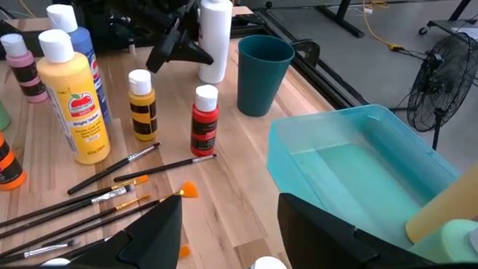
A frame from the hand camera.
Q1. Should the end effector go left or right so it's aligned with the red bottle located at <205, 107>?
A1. Left.

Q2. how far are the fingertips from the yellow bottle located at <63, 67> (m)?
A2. About 0.25 meters.

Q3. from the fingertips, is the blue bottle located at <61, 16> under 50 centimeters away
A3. Yes.

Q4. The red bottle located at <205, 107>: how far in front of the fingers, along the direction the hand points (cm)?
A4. About 24 centimeters.

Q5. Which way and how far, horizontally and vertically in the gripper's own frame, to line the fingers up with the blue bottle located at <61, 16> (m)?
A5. Left by 0.17 meters; up by 0.09 meters.

